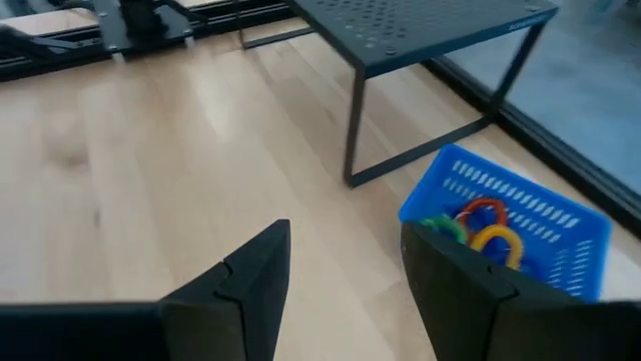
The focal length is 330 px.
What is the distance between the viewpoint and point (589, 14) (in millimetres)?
2455

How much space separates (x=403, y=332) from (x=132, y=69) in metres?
0.50

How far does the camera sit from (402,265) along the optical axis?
309 mm

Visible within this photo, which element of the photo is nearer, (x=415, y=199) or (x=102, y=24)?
(x=415, y=199)

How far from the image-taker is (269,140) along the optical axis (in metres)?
0.40

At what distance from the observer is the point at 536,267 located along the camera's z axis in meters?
0.31

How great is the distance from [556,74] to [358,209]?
225.9 centimetres

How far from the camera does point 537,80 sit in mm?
1935

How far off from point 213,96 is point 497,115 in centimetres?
38.2

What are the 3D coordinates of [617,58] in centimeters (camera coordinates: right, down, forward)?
(193.5, -78.0, 209.8)

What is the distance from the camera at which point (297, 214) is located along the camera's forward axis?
0.34m

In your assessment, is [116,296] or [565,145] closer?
[116,296]

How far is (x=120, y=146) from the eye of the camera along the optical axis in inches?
15.16

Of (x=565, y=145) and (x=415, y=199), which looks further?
(x=565, y=145)

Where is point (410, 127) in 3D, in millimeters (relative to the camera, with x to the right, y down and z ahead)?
(119, -67, 425)

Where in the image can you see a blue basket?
(506, 226)

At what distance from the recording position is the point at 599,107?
5.896ft

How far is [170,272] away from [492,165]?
1.048 feet
